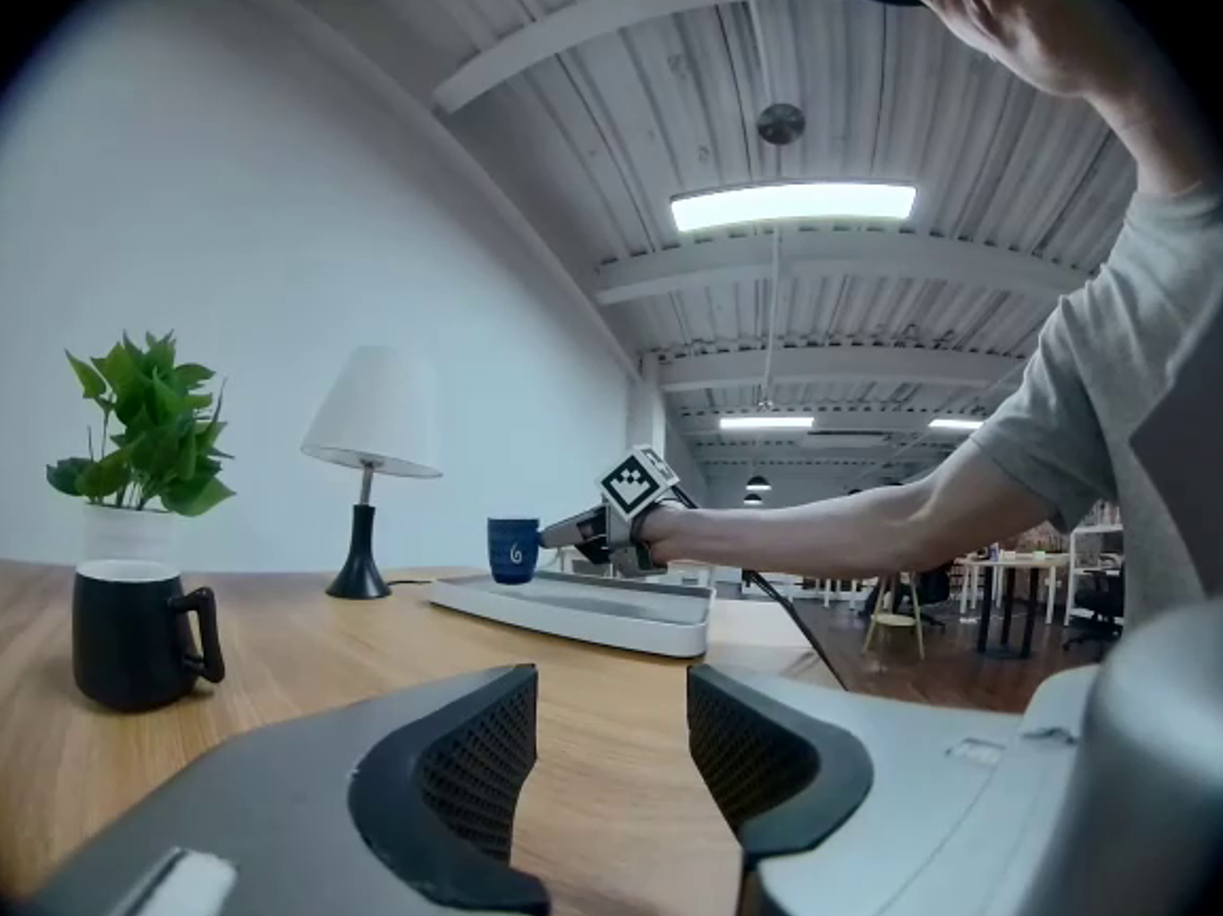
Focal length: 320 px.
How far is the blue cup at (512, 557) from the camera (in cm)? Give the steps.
Physical span: about 8.7 cm
Opposite edges: (512, 520), (512, 582)
Span in the image = 582 - 520 = 62 px
Depth = focal length * physical span / span in the image = 320 * 8.7 / 62 = 44.9 cm
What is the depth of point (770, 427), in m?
4.158
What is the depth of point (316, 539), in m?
0.852
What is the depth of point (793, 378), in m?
2.903
